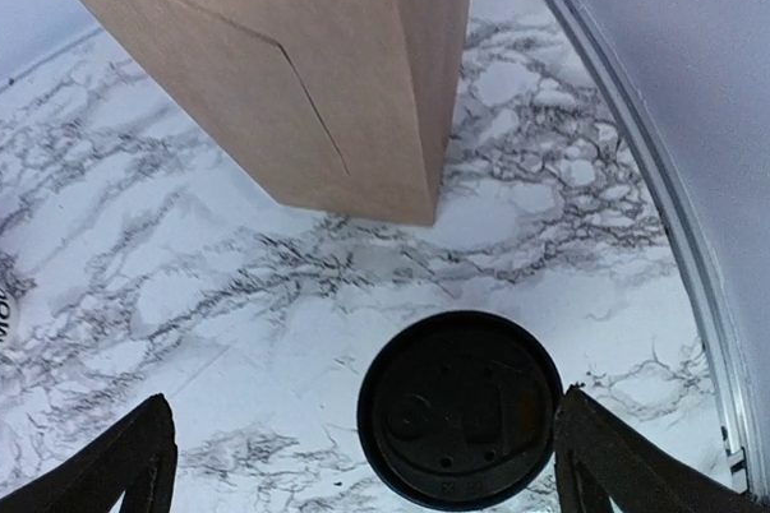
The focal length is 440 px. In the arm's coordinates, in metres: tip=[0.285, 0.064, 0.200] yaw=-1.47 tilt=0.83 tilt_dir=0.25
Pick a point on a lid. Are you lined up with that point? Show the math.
Lid: pixel (461, 394)
Going straight down, the gripper lands at: (397, 399)
Offset right in the image: about 0.025 m
Offset up in the image: about 0.000 m
Image right, in the arm's axes = (cos(yaw), sin(yaw)) = (cos(-1.47), sin(-1.47)) = (0.101, -0.995)
Image up, in the arm's axes = (-sin(yaw), cos(yaw)) = (0.995, 0.101)
Move = offset right * image right + offset up * image up = 0.025 * (0.101, -0.995) + 0.000 * (0.995, 0.101) = (0.003, -0.025) m
Goal = tip + move = (0.285, 0.064) + (0.003, -0.025) = (0.288, 0.039) m
Length of the move = sqrt(0.003^2 + (-0.025)^2) = 0.025 m
Lined up (within 0.02 m)? 0.025 >= 0.02, so no
